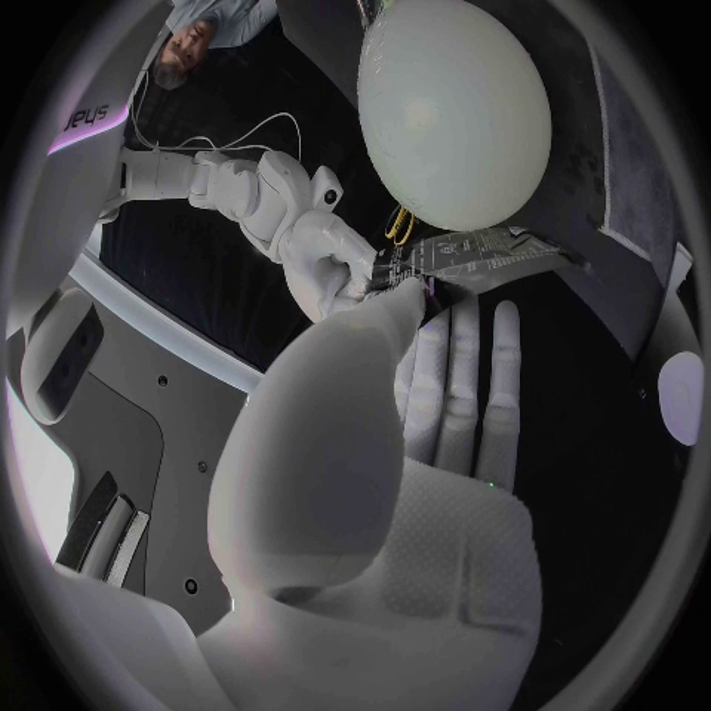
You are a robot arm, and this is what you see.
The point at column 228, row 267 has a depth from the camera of ninety-nine centimetres.
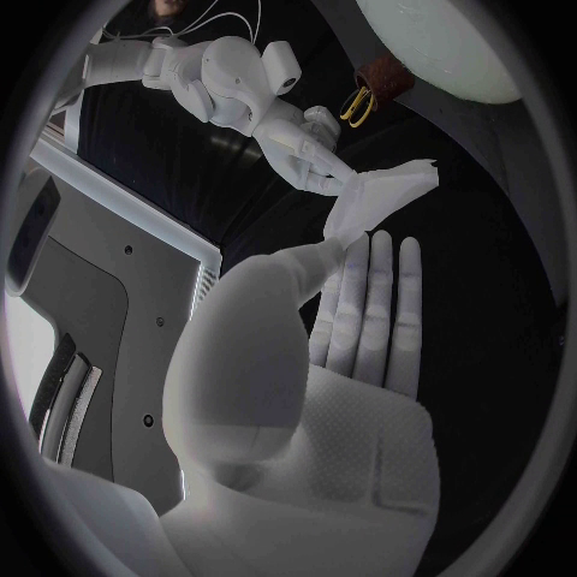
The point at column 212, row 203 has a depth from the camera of one hundred thirteen centimetres.
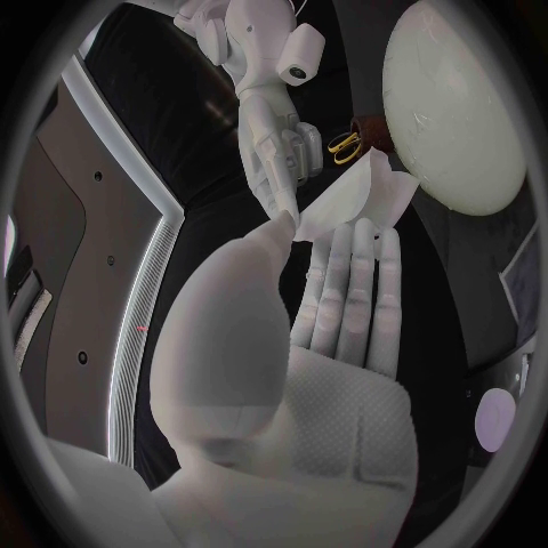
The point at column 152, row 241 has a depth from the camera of one hundred ten centimetres.
